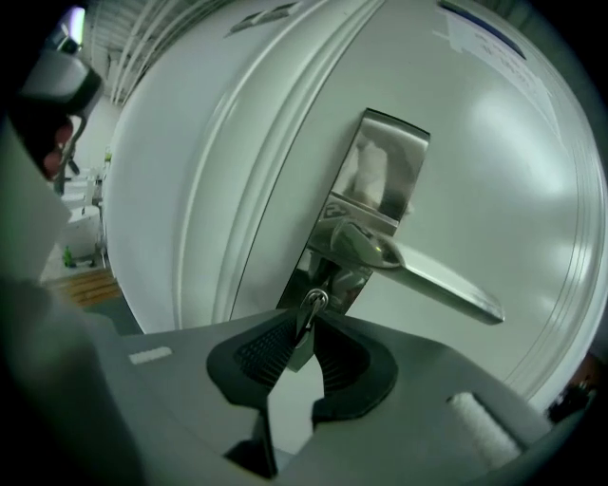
How much extra distance from the camera does point 284,218 have compared with the steel lock plate located at 380,171? Use m. Round it. Answer in JSON.
=> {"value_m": 0.03}
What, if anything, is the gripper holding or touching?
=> The gripper appears to be holding a small, shiny metal item that resembles a key.
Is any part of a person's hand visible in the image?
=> Yes, part of a hand is visible at the left side.
the depth at the key located at 311,305? Use m. Round it. Answer in JSON.
=> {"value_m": 0.14}
Which is the more distant of the lever handle located at 428,270 and point 210,135? Answer in JSON.
=> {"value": "point 210,135"}
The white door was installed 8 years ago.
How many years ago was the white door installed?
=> The white door was installed 8 years ago.
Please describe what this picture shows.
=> A wide-angle gripper camera view shows a white door with a shiny metal lever handle and plate, with the gripper's jaws close to the lower part of the plate.
